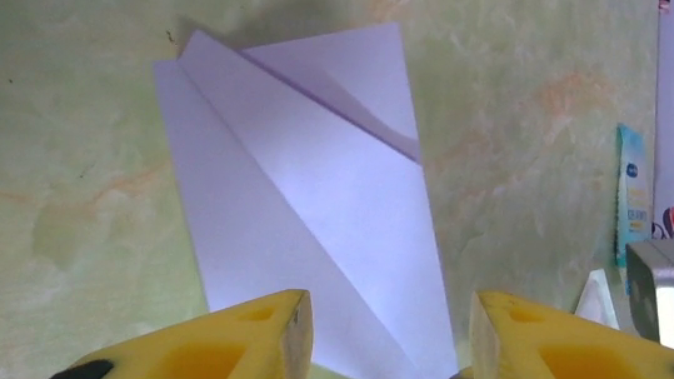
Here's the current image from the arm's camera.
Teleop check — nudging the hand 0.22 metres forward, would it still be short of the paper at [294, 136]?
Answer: No
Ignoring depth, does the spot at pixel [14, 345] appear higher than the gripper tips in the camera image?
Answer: No
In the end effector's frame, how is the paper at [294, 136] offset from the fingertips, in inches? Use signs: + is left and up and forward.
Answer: 1.5, -0.8, 3.6
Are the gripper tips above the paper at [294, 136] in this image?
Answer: No
